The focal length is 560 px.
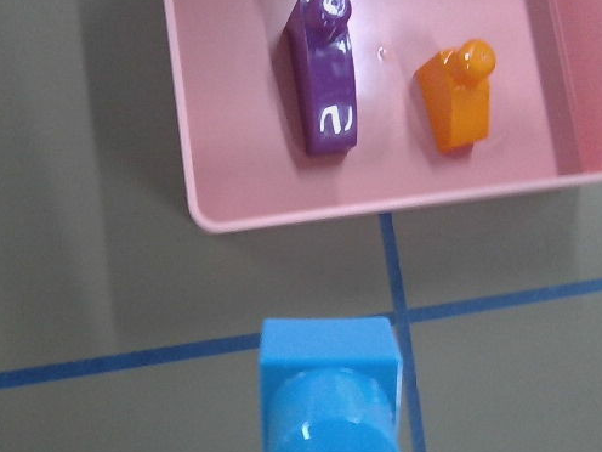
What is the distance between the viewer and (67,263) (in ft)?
1.134

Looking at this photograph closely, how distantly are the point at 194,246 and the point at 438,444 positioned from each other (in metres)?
0.216

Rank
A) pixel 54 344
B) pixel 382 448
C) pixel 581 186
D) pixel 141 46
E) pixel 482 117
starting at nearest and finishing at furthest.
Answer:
1. pixel 382 448
2. pixel 54 344
3. pixel 141 46
4. pixel 482 117
5. pixel 581 186

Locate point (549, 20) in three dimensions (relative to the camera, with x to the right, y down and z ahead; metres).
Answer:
(0.197, -0.163, 0.453)

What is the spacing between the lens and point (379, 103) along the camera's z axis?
407mm

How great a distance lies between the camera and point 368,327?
157 millimetres

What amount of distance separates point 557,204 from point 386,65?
169 mm

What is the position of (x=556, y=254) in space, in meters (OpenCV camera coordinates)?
(0.193, 0.022, 0.431)

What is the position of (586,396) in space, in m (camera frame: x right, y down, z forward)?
(0.212, 0.127, 0.423)

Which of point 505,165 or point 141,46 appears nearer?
point 141,46

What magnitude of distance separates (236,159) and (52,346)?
6.44 inches

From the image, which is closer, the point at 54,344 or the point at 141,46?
the point at 54,344

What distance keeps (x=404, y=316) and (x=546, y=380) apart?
0.394ft

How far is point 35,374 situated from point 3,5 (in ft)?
0.762

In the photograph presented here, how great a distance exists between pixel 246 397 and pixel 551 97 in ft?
1.055

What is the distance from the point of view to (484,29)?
43.7 cm

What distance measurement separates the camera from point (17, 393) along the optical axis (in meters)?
0.331

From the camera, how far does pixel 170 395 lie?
35.2cm

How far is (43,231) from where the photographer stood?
0.344 m

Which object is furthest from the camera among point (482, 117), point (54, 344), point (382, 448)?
point (482, 117)

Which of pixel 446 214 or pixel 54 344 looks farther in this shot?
pixel 446 214

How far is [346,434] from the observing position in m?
0.127

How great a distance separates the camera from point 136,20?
37.3 centimetres
